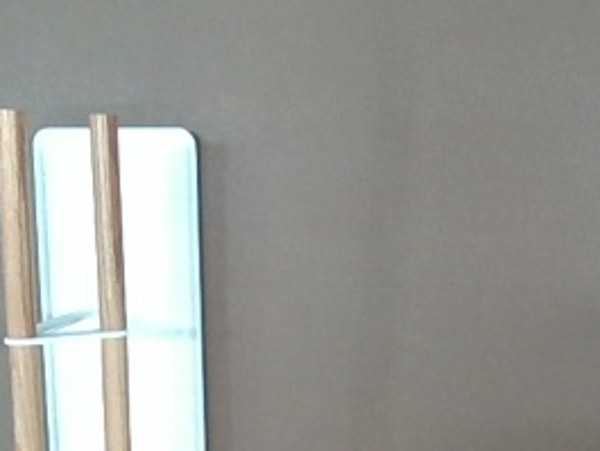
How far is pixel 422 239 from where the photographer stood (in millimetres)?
590

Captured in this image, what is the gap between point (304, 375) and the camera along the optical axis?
1.957 ft

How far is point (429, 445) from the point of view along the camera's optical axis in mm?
589

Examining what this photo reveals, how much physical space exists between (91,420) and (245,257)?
15.4 centimetres

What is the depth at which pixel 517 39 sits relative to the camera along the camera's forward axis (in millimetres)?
586

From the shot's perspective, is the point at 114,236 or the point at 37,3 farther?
the point at 37,3

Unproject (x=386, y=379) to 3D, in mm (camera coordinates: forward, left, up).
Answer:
(592, -59, -105)

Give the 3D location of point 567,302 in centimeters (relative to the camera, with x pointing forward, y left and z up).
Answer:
(58.1, -18.1, -5.2)

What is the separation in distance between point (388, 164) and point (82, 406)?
264 mm

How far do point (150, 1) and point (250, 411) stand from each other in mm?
278

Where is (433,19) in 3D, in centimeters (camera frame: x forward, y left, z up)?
(59.1, -8.8, 13.3)

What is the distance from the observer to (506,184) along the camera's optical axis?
58.6 cm

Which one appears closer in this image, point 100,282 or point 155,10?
point 100,282

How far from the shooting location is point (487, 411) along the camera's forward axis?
58.5cm

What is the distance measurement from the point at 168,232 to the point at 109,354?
113 mm

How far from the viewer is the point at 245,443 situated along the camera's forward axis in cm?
60.0

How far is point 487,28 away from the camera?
0.59m

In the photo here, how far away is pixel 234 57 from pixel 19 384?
0.821 ft

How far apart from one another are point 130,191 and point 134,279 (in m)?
0.06

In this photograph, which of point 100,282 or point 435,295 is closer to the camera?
point 100,282

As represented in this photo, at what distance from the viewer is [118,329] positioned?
1.667 ft
